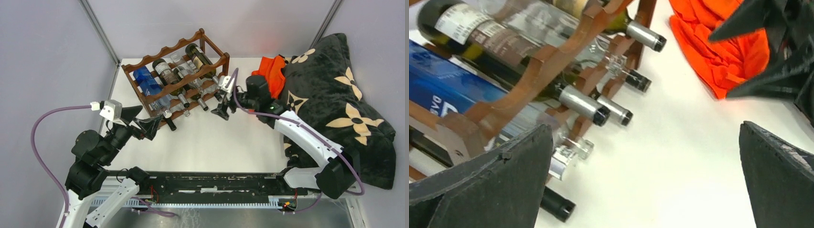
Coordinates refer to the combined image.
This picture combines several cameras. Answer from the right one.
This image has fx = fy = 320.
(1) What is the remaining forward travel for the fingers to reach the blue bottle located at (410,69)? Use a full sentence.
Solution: Measured along the approach axis, the fingertips are short of the blue bottle located at (410,69) by 15.9 cm.
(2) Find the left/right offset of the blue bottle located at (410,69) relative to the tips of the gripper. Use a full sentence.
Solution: Relative to the jaws, the side-to-side position of the blue bottle located at (410,69) is 25.8 cm left.
